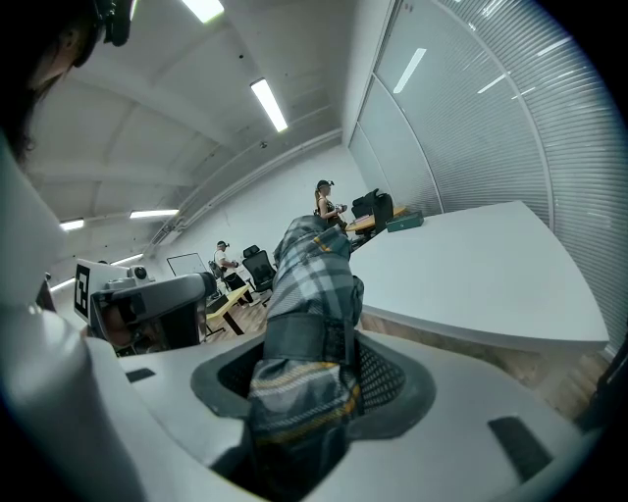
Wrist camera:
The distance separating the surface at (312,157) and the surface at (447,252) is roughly 3612mm.
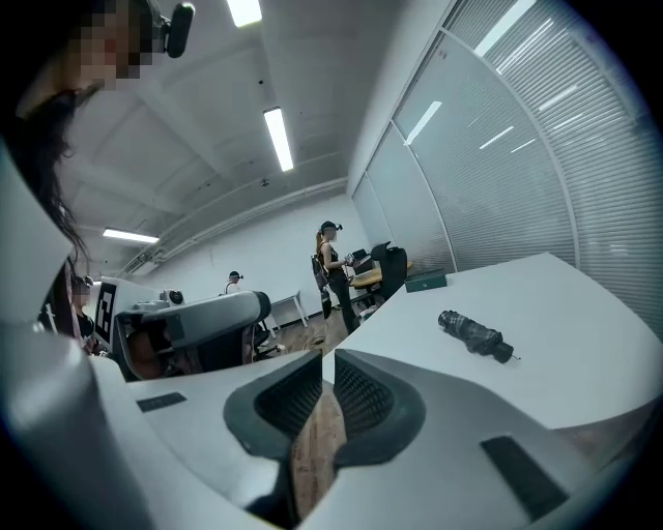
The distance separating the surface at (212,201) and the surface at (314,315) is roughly 3100mm.
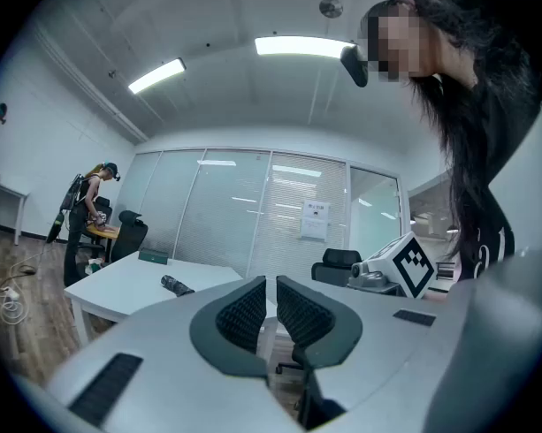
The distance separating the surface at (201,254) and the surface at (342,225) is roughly 1781mm.
